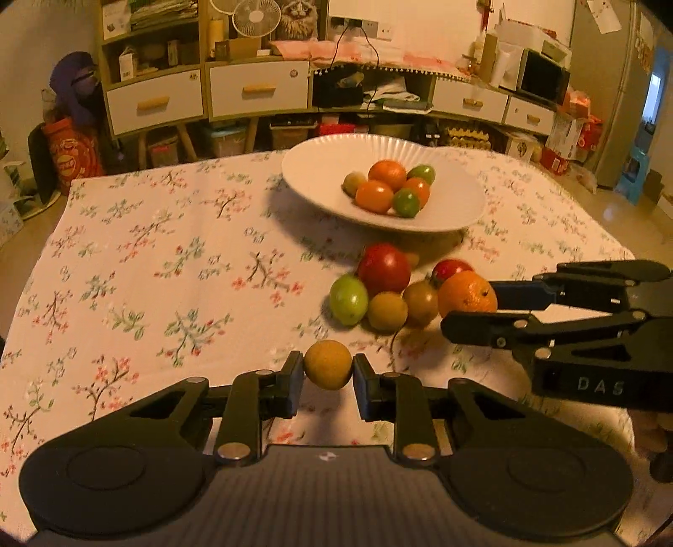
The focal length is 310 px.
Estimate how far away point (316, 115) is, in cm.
110.6
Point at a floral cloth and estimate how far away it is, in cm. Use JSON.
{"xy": [147, 261], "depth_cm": 24.0}
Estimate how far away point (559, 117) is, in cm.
124.7
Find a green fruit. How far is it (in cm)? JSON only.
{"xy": [348, 299], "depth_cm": 20.5}
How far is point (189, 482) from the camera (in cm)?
4.7
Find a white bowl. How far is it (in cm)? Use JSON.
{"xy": [320, 185], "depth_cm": 29.8}
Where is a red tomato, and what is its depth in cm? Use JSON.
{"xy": [384, 268], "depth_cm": 21.7}
